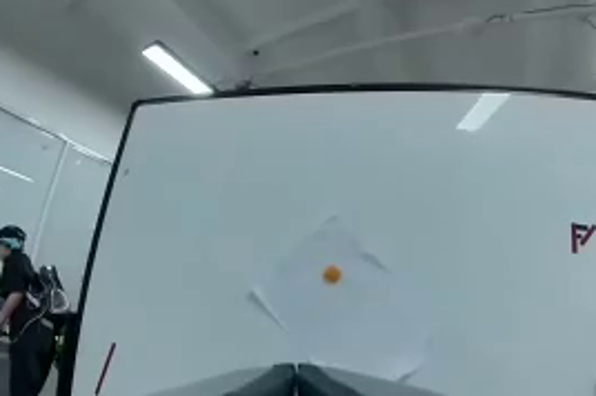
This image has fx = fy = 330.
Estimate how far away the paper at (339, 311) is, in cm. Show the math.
Physical span ≈ 31.6 cm
Edge pixels: (283, 257), (406, 376)
Span in pixels = √((406 - 283)² + (376 - 257)²) = 171 px
Distance from the camera = focal length × physical span / span in pixels = 330 × 31.6 / 171 = 61.0 cm
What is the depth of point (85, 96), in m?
3.358
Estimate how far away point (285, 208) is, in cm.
68.8
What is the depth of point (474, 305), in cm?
54.2
